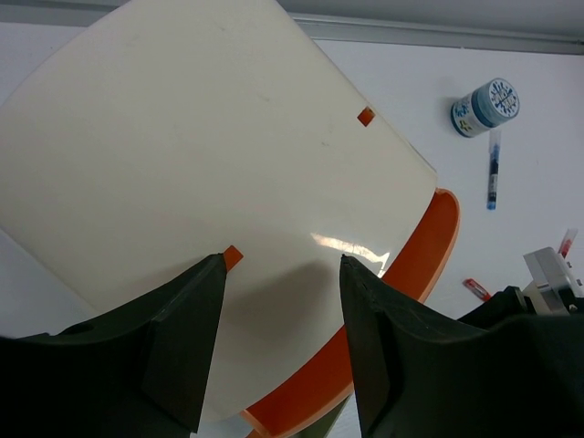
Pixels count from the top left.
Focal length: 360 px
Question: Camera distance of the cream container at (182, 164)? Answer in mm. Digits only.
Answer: 147

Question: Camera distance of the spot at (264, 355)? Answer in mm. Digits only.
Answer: 154

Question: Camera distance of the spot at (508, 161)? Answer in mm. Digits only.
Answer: 594

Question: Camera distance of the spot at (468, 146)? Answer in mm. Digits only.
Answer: 565

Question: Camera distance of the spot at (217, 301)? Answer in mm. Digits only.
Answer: 139

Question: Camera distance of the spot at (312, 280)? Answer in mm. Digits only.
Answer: 158

